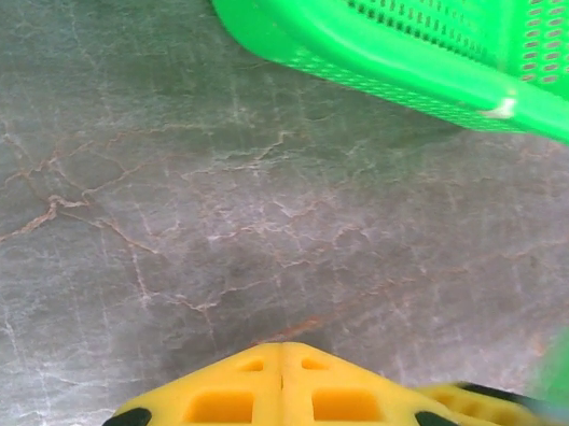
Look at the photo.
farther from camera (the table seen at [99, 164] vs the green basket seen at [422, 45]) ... the table
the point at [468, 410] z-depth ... 165 millimeters
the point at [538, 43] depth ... 261 millimeters
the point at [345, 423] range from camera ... 61 millimeters
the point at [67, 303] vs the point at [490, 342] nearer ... the point at [67, 303]
